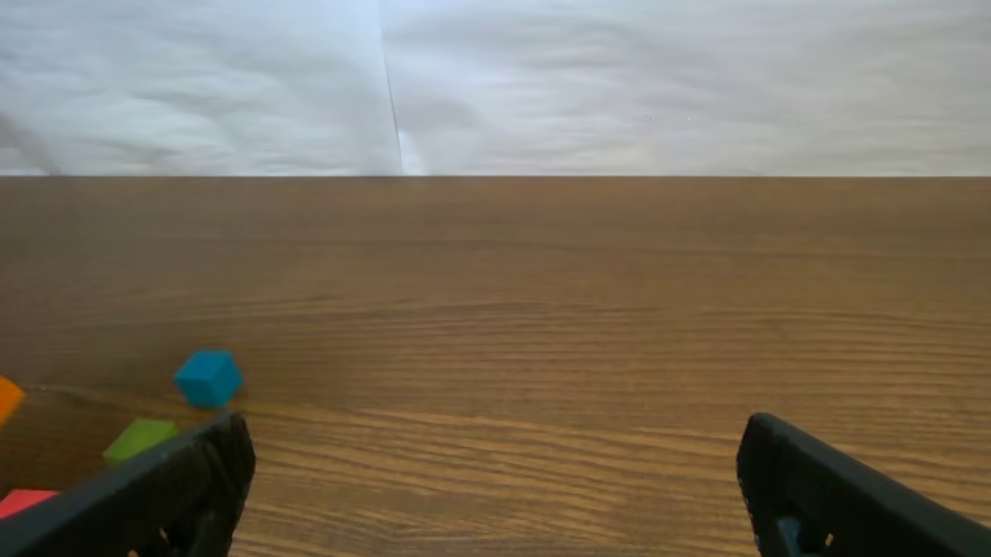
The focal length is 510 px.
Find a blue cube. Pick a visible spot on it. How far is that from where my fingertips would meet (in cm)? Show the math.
Where the fingertips would meet: at (494, 439), depth ≈ 9.9 cm
Blue cube: at (208, 378), depth ≈ 33.0 cm
Ahead = object depth − fingertip depth = 33.0 − 9.9 = 23.1 cm
Right of the fingertips ≈ -18.7 cm
Down from the fingertips ≈ 3.1 cm
Straight-line distance = √(ahead² + right² + down²) = √(23.1² + (-18.7)² + 3.1²) = 29.9 cm
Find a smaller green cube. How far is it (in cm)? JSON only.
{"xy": [146, 432], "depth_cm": 28.8}
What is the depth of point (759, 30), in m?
0.51
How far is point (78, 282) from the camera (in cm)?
49.0
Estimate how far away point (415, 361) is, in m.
0.37
